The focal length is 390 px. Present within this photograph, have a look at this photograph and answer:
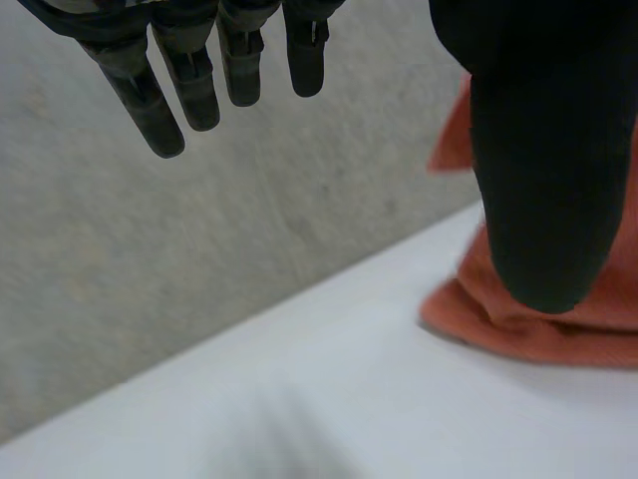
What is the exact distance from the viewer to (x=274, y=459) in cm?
35.1

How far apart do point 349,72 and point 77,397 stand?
0.68 metres

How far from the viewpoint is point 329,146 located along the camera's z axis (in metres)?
0.68

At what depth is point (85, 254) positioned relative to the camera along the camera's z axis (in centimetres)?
55.6

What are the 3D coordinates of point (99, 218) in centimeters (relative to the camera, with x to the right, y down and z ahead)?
(-31.7, -3.6, 55.8)

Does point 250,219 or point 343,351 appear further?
point 250,219

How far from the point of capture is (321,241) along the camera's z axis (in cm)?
69.4

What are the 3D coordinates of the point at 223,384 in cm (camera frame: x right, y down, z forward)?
(-12.2, 18.0, 49.6)

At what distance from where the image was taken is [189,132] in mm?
594

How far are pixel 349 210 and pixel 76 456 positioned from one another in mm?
524

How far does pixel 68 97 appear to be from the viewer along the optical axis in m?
0.53

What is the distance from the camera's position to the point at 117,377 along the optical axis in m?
0.58

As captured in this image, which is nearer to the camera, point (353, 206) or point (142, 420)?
point (142, 420)

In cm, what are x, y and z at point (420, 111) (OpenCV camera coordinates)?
(19.2, -25.2, 74.8)

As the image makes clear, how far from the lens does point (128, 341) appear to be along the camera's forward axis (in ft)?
1.93

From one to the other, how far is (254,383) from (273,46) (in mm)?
514

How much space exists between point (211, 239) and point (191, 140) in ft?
0.51

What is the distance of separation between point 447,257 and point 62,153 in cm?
58.8

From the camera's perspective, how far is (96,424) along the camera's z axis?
19.79 inches

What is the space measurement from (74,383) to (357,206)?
1.730ft

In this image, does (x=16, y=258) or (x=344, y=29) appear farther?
(x=344, y=29)
